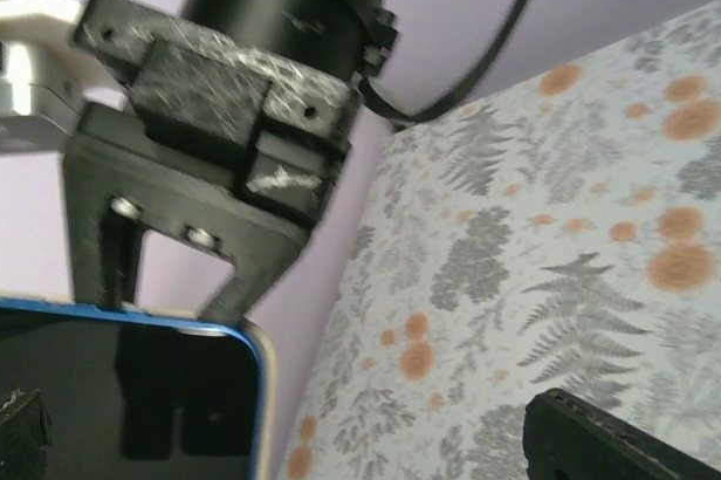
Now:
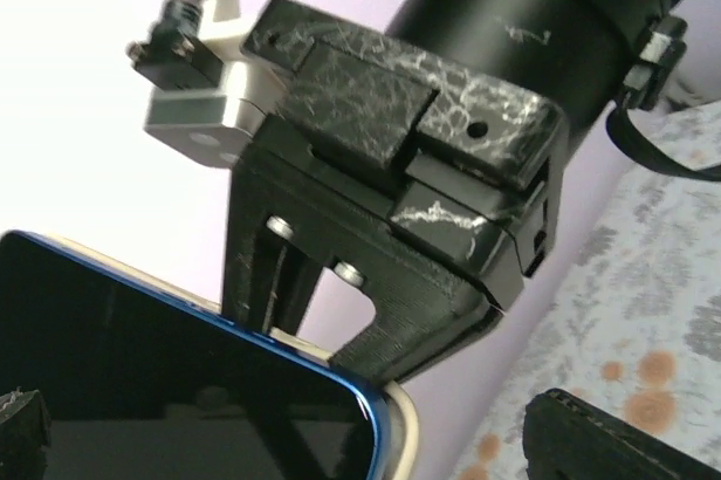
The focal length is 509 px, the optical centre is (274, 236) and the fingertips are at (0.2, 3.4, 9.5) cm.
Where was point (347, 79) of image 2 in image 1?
[195, 73]
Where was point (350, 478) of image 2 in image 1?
[239, 410]
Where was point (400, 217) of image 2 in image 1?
[253, 184]
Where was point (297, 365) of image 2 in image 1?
[171, 328]
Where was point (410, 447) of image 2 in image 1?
[273, 380]
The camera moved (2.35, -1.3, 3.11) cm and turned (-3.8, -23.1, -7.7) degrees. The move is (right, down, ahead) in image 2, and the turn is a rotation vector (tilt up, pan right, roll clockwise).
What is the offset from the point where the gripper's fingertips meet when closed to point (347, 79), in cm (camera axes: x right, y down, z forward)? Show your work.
Match in image 1: (195, 73)
Lens distortion: small
With the camera's turn undone = (195, 73) rotated by (3.8, 23.1, 7.7) degrees = (430, 34)
Parallax in x = 430 - 347 = 83 px
Pixels from centre = 430 - 274 = 156 px
Depth = (focal length × move right - pixels from centre × move ahead) / parallax = (509 × 2.35 - 156 × 3.11) / 83 = (1196.15 - 485.16) / 83 = 710.99 / 83 = 8.6 cm
Right of the camera = (x - centre x) × depth / focal length = (347 - 274) × 8.6 / 509 = 1.2 cm
Down from the camera = (y - centre y) × depth / focal length = (79 - 236) × 8.6 / 509 = -2.7 cm
Offset = (right, down, depth) - fingertips = (1.2, -2.7, 8.6) - (0.2, 3.4, 9.5) = (1.0, -6.1, -0.9) cm
Is that point where the fingertips would close? no
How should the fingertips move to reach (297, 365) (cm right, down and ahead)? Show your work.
Match in image 1: (171, 328)
Lens distortion: small
With the camera's turn undone = (171, 328) rotated by (3.8, 23.1, 7.7) degrees = (369, 292)
Parallax in y = 292 - 365 = -73 px
Pixels from centre = 292 - 236 = 56 px
Depth = (focal length × move down - pixels from centre × move ahead) / parallax = (509 × (-1.3) - 56 × 3.11) / (-73) = (-661.7 - 174.16) / (-73) = -835.86 / (-73) = 11.5 cm
Right of the camera = (x - centre x) × depth / focal length = (297 - 274) × 11.5 / 509 = 0.5 cm
Down from the camera = (y - centre y) × depth / focal length = (365 - 236) × 11.5 / 509 = 2.9 cm
Offset = (right, down, depth) - fingertips = (0.5, 2.9, 11.5) - (0.2, 3.4, 9.5) = (0.3, -0.5, 2.0) cm
Is that point where the fingertips would close? no
